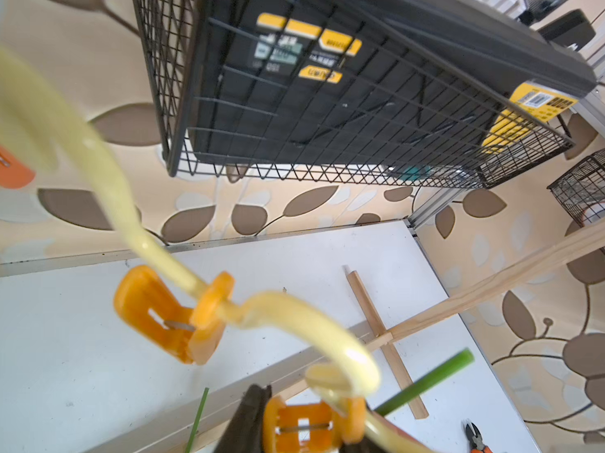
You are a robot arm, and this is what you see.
How far must the jaws travel forward to reach the level of the green stem at (194, 427)? 146 millimetres.
Which way is the green stem at (194, 427), left or right of the gripper jaws? Left.
vertical offset of the green stem at (194, 427) from the tool axis in the gripper frame? 258 millimetres down.
